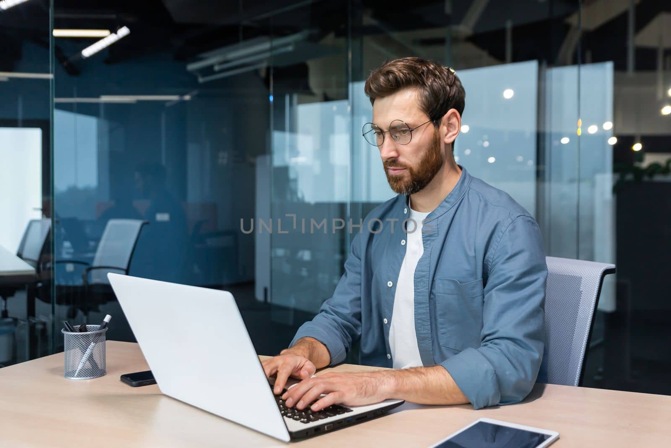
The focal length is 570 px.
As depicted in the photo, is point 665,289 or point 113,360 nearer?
point 113,360

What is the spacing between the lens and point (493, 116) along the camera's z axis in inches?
157

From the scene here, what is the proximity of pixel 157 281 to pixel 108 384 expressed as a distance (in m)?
0.44

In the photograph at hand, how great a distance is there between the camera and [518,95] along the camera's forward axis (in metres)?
3.92

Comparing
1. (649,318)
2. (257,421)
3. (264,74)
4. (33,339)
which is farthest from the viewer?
(264,74)

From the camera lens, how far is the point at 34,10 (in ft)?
10.2

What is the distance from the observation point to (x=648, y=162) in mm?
3689

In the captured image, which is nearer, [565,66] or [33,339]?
[33,339]

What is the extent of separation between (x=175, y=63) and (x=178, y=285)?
3710 millimetres

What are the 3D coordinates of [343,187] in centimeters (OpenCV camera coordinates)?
(6, -28, 442)

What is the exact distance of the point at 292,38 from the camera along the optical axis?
14.6 feet

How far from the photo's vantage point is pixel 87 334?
1411mm

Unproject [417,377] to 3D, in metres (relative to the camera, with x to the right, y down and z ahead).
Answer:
(0.17, 0.32, 1.20)

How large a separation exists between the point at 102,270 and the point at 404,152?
9.93ft

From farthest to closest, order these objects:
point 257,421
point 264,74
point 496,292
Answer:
point 264,74 → point 496,292 → point 257,421

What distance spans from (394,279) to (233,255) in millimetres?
2971

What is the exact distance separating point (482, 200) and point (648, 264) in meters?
2.64

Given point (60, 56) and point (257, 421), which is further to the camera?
point (60, 56)

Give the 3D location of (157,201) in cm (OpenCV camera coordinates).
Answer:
(-132, -17, 427)

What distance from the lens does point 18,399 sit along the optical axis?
4.15 ft

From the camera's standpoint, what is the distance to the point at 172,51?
172 inches

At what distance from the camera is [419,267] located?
164 cm

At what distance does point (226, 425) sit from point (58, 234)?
3271 mm
